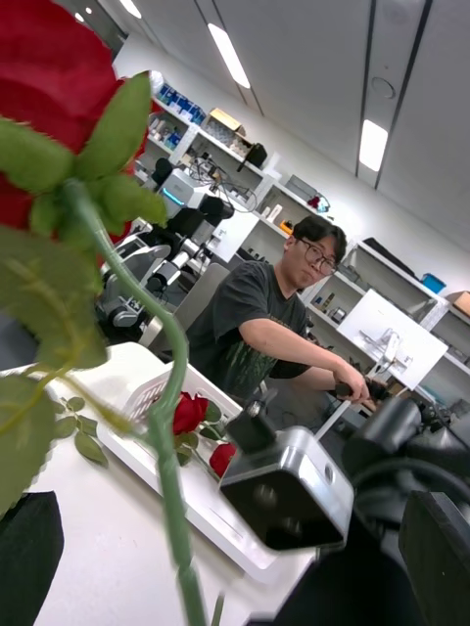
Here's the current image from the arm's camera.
Say the depth of pixel column 225, row 439.
A: 0.83 meters
B: 1.44 meters
A

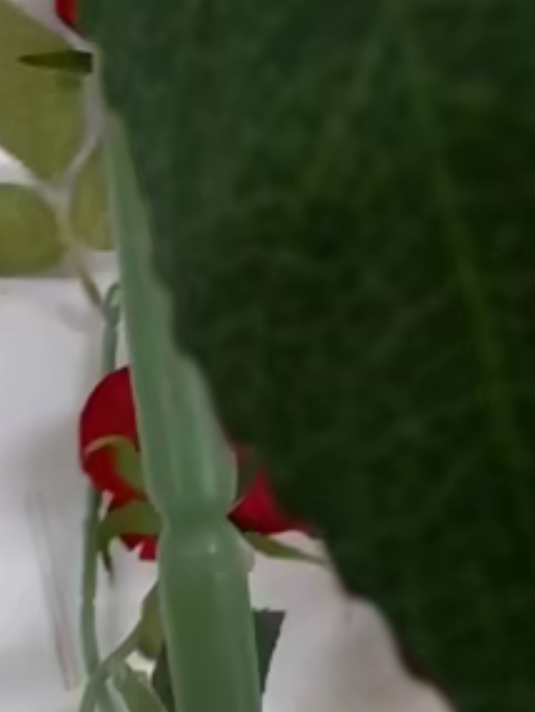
Say the depth of pixel column 61, row 435.
A: 0.34 meters
B: 0.10 meters
C: 0.06 meters
D: 0.19 meters
A

